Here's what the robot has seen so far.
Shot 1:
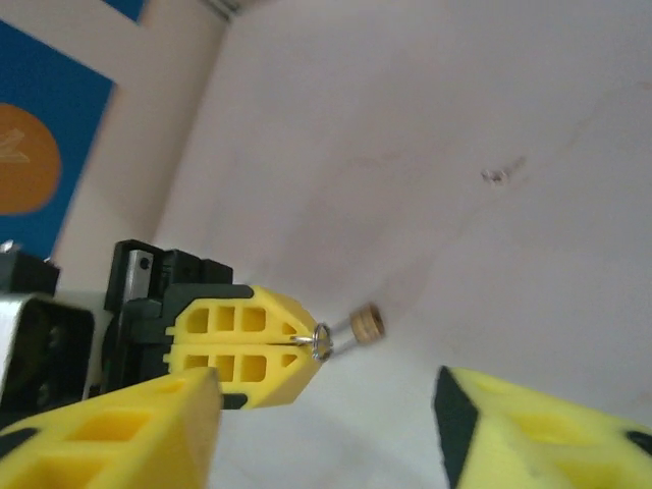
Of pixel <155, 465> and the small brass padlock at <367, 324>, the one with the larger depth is the small brass padlock at <367, 324>.
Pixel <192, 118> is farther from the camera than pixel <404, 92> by 13.4 inches.
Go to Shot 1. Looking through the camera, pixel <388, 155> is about 16.3 inches away.
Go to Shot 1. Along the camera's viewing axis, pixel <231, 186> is 23.2 inches out.
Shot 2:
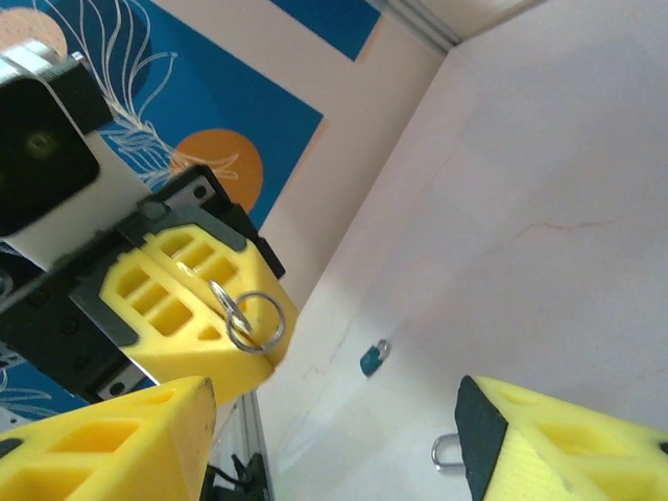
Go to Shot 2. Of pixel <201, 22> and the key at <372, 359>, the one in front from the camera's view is the key at <372, 359>.
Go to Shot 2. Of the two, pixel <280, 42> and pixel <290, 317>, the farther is pixel <280, 42>.
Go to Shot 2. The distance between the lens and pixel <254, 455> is 23.3 inches.
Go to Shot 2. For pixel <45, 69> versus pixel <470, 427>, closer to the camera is pixel <470, 427>.
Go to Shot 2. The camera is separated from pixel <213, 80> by 26.4 inches.
